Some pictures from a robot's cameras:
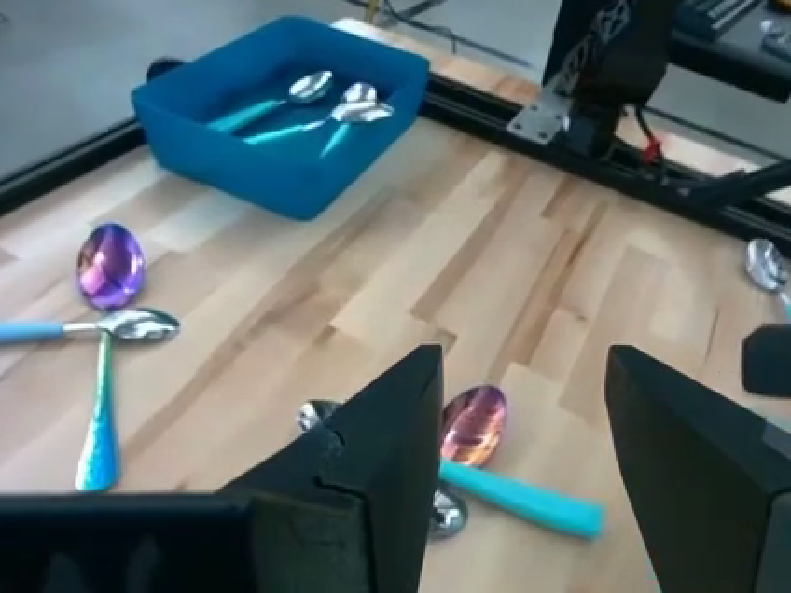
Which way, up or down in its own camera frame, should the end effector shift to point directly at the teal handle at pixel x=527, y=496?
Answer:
Down
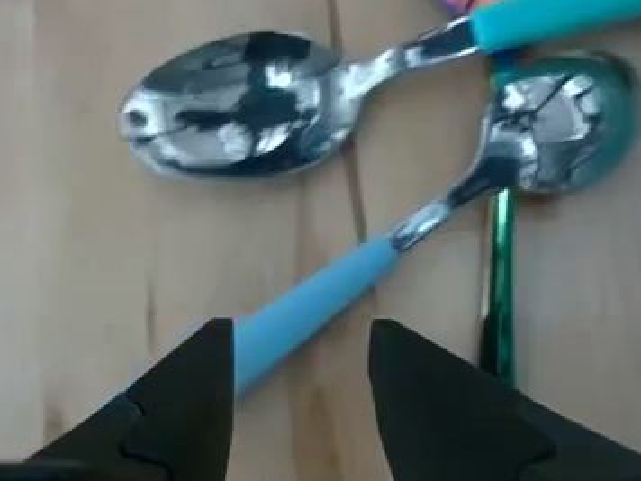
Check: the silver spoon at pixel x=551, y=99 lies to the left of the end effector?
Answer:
No
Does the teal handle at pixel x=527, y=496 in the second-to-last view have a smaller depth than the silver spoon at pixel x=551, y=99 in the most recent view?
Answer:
No
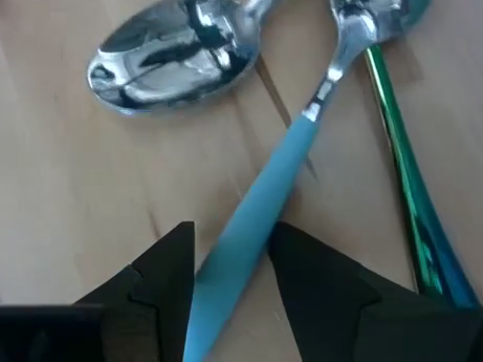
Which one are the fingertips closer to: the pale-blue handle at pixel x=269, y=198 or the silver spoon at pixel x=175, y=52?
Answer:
The pale-blue handle
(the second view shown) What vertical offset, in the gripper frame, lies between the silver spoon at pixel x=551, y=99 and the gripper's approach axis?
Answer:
Up by 1.6 inches
